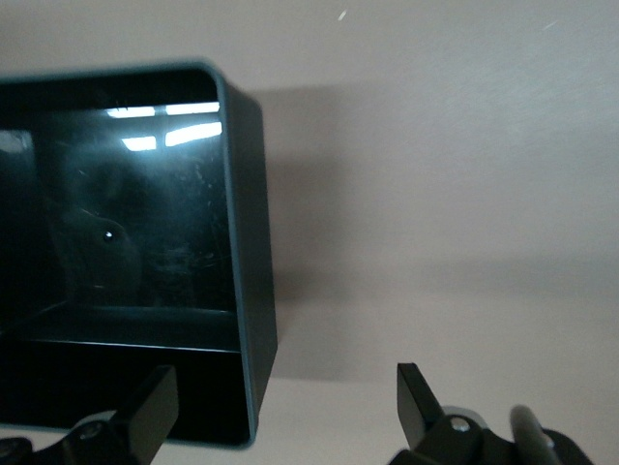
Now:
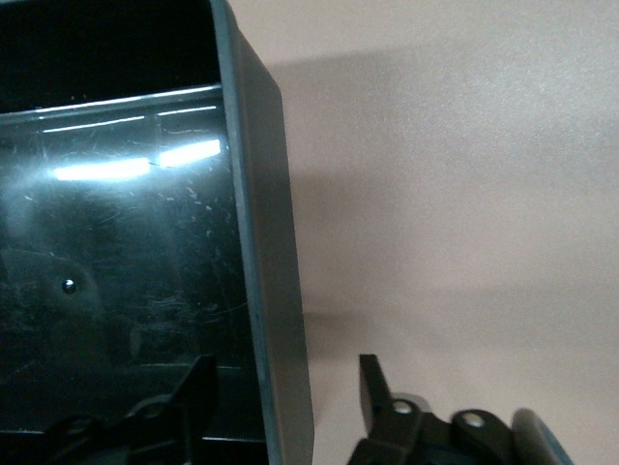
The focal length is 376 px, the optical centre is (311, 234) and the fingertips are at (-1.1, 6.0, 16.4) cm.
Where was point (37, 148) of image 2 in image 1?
[90, 137]
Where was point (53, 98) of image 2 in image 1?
[104, 101]
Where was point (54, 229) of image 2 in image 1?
[99, 195]
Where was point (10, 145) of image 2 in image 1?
[70, 133]
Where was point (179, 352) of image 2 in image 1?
[185, 286]
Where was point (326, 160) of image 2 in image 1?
[292, 154]
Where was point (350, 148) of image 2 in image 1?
[309, 148]
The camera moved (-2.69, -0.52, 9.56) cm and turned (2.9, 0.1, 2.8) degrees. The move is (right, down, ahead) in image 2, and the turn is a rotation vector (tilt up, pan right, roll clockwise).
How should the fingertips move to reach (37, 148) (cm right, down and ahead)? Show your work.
Match in image 1: (90, 137)
Lens distortion: small
Without the rotation = (90, 137) rotated by (-2.9, -0.1, -2.8) degrees = (88, 168)
Shift in x = 88 - 37 = 51 px
Pixels from centre = 88 - 311 = -223 px
Depth = (focal length * move right - pixels from centre * move ahead) / shift = (376 * (-2.69) - (-223) * 9.56) / 51 = (-1011.44 - (-2131.88)) / 51 = 1120.44 / 51 = 22.0 cm
Right of the camera ≈ -16.3 cm
Down from the camera ≈ -5.1 cm
From the fingertips = (right, down, depth) - fingertips = (-16.3, -5.1, 22.0) - (-1.1, 6.0, 16.4) = (-15.2, -11.1, 5.6) cm
Between the fingers? no
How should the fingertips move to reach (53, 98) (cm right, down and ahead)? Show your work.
Match in image 1: (104, 101)
Lens distortion: small
Without the rotation = (104, 101) rotated by (-2.9, -0.1, -2.8) degrees = (101, 132)
Shift in x = 101 - 53 = 48 px
Pixels from centre = 101 - 311 = -210 px
Depth = (focal length * move right - pixels from centre * move ahead) / shift = (376 * (-2.69) - (-210) * 9.56) / 48 = (-1011.44 - (-2007.6)) / 48 = 996.16 / 48 = 20.8 cm
Right of the camera ≈ -14.5 cm
Down from the camera ≈ -7.6 cm
From the fingertips = (right, down, depth) - fingertips = (-14.5, -7.6, 20.8) - (-1.1, 6.0, 16.4) = (-13.4, -13.6, 4.4) cm
Between the fingers? no
